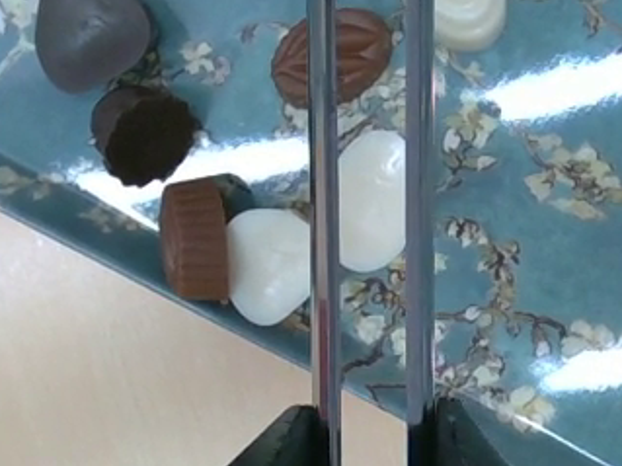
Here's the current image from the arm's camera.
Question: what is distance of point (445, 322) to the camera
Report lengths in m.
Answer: 0.237

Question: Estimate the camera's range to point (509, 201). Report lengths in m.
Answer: 0.229

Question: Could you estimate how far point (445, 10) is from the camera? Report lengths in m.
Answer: 0.214

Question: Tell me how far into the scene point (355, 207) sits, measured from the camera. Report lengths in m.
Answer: 0.219

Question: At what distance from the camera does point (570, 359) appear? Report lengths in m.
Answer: 0.231

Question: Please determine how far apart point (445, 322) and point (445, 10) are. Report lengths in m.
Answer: 0.091

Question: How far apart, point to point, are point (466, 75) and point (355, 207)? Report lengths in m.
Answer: 0.052

